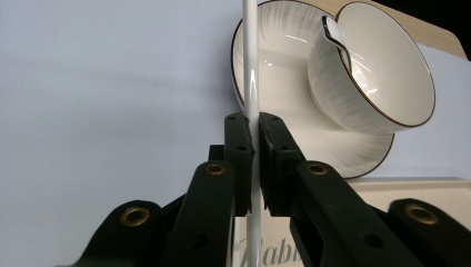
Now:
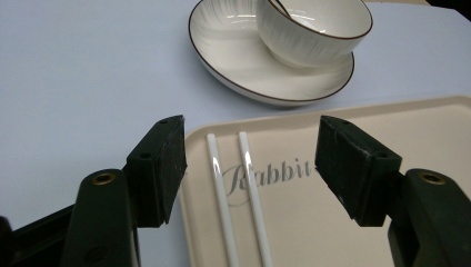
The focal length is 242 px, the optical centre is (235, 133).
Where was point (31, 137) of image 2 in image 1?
[7, 163]
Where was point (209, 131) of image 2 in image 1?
hidden
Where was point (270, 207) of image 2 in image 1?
out of view
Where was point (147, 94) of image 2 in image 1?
[163, 122]
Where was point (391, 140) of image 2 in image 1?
hidden
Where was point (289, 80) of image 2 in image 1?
[322, 134]
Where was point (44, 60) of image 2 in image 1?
[38, 45]
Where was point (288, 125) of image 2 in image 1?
hidden
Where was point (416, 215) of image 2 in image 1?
on the gripper
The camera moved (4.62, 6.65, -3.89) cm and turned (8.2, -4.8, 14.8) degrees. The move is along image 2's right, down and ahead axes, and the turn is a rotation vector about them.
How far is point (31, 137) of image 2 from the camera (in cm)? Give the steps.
In image 1: (7, 163)
Lens distortion: small
With the camera's turn undone = (7, 163) rotated by (-8.2, 4.8, -14.8) degrees = (52, 249)
Disparity in y = 249 - 137 = 112 px
Pixels from centre = 249 - 133 = 116 px
Depth = (focal length · move down - pixels from centre · move ahead) / disparity = (242 · 6.65 - 116 · (-3.89)) / 112 = (1609.3 - (-451.24)) / 112 = 2060.54 / 112 = 18.4 cm
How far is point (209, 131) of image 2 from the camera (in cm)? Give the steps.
In image 1: hidden, so can't triangulate
Depth ≈ 20.5 cm
